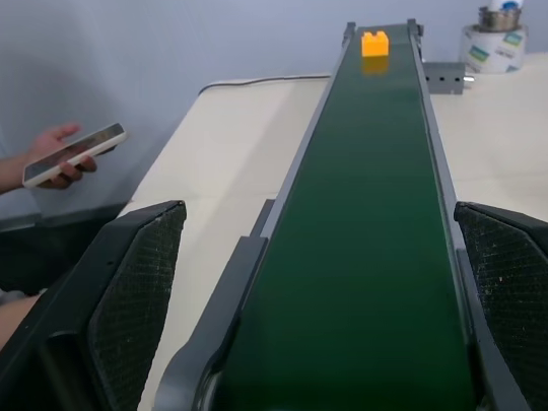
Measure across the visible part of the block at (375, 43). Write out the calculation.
Physical size ~ 3.0 cm
Endpoints: (361, 43), (388, 43)
Apparent size = 388 - 361 = 27 px
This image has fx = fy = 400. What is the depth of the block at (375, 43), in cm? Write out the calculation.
Depth = focal length * physical size / apparent size = 400 * 3.0 / 27 = 44.4 cm
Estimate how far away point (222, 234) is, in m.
0.333
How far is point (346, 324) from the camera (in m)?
0.128
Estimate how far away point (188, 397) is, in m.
0.103
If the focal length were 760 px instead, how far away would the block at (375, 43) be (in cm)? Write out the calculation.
Depth = focal length * physical size / apparent size = 760 * 3.0 / 27 = 84.4 cm
